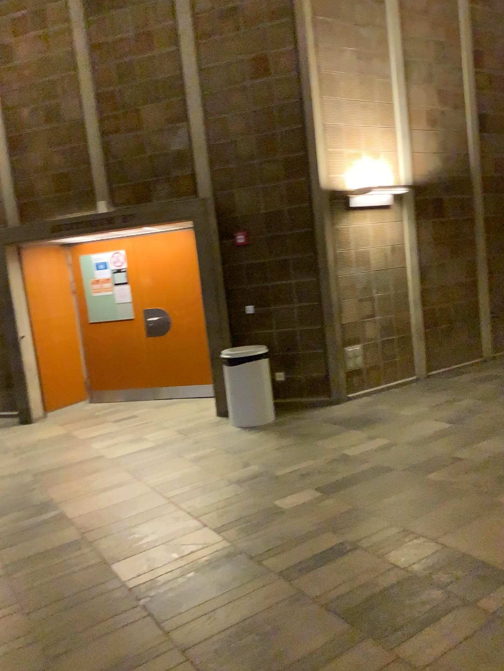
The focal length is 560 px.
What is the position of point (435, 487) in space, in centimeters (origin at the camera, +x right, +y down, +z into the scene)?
(113, 98, 342)

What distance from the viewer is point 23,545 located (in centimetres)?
331

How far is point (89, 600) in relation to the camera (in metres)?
2.64

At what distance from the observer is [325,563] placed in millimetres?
2723

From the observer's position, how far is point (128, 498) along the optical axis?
3.84 m

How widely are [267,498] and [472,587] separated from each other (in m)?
1.45

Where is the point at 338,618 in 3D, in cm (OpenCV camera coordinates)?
(36, 120, 230)

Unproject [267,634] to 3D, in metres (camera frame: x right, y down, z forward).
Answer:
(0.07, 1.24, 2.25)

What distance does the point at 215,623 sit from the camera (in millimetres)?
2361

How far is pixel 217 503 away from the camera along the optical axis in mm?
3580

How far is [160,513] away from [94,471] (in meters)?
1.15

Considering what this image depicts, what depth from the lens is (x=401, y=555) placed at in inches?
106

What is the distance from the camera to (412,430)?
4.57m

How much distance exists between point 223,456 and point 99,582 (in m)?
1.83

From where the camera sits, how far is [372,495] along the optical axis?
342 cm
